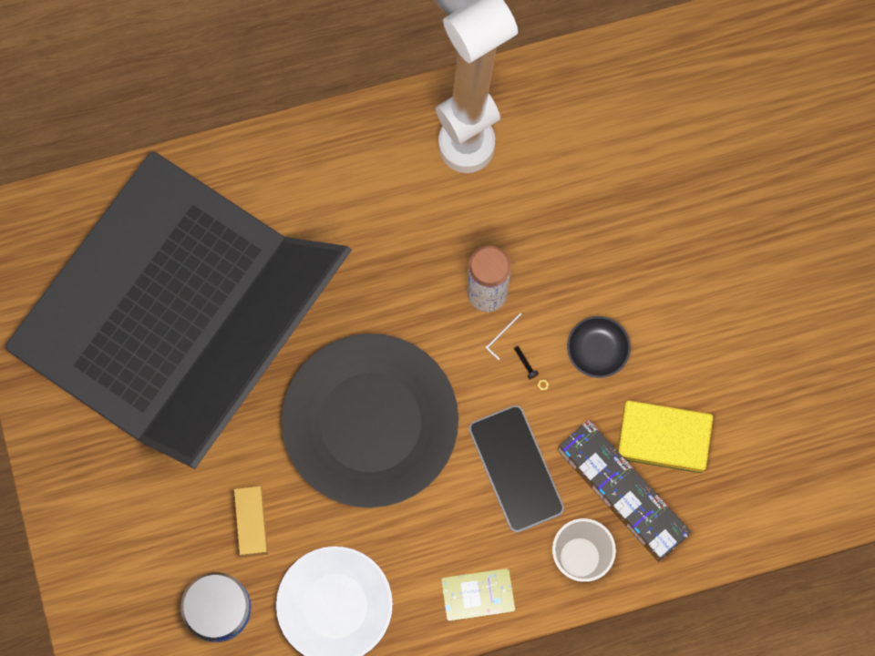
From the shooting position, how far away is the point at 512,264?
2485mm

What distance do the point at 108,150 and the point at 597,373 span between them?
1.409 meters

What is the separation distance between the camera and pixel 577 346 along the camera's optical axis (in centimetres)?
245.3

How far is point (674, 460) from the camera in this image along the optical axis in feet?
7.852

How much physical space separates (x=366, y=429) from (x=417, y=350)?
12.1cm

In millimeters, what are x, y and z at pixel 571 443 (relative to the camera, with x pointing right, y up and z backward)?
(169, -146, -2389)

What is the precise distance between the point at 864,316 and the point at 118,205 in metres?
0.989

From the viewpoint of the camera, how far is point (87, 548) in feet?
7.868

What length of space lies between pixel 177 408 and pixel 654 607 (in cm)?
123.0

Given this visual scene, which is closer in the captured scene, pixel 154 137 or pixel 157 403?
pixel 157 403

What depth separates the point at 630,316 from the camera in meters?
2.468

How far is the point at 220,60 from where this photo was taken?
355.9cm

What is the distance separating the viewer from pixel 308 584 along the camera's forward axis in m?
2.380

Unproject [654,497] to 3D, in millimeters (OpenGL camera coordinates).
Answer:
(273, -213, -2372)

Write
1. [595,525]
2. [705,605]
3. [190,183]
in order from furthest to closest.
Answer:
[705,605] > [190,183] > [595,525]

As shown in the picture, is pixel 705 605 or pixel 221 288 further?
pixel 705 605

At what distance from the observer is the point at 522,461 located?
2414mm
